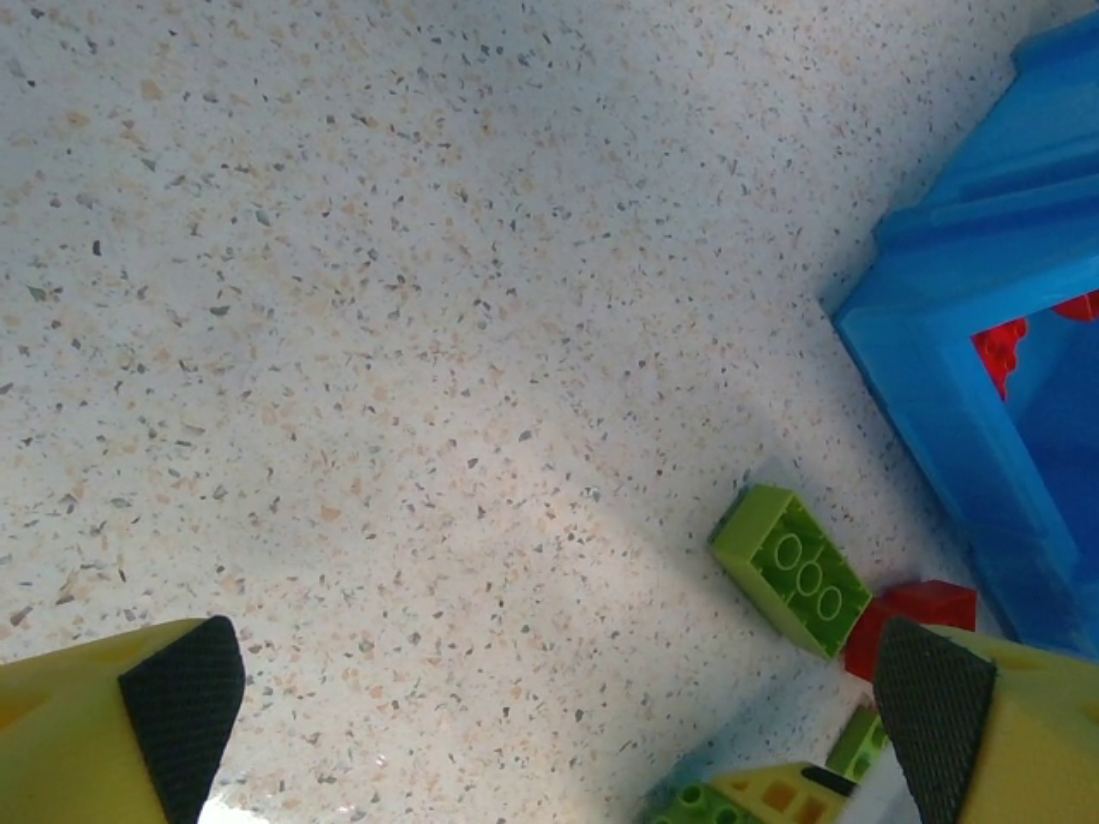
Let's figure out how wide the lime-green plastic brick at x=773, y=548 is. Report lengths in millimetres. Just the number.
36
